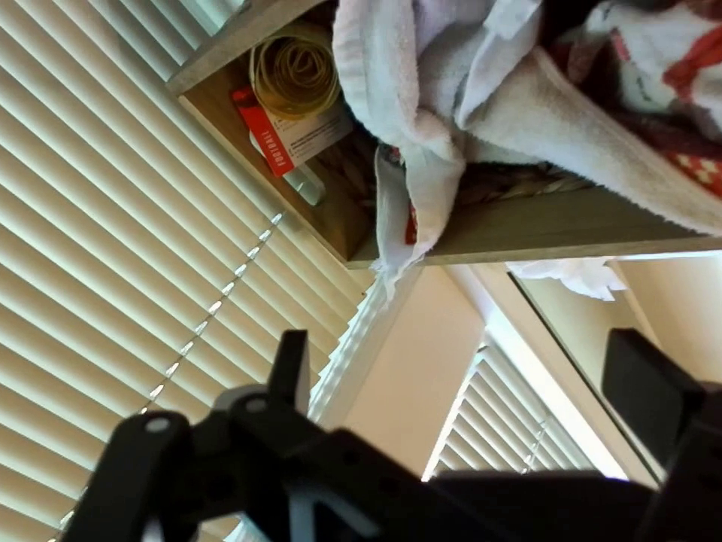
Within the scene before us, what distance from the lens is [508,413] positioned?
743 millimetres

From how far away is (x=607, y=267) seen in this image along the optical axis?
50.7cm

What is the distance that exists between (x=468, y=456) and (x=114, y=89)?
0.56 meters

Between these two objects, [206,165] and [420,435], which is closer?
[206,165]

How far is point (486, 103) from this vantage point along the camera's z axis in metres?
0.31

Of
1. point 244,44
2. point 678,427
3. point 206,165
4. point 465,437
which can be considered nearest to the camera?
point 678,427

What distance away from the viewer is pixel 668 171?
0.24 meters

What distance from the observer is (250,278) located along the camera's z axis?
0.46m

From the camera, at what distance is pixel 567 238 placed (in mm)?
314

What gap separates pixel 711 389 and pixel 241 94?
0.33 metres

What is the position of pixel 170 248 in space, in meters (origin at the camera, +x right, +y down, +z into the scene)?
(-0.145, -0.017, 0.418)

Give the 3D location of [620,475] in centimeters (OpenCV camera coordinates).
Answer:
(42.5, 33.4, 90.5)

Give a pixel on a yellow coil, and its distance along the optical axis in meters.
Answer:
(296,72), 0.383 meters

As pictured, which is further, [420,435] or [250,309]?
[420,435]

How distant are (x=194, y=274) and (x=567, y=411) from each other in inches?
23.68

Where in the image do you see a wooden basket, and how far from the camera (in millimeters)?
(586, 226), 310 millimeters

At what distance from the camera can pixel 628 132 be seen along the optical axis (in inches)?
10.04

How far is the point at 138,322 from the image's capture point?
0.40 m

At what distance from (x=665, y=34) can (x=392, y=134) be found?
0.18m
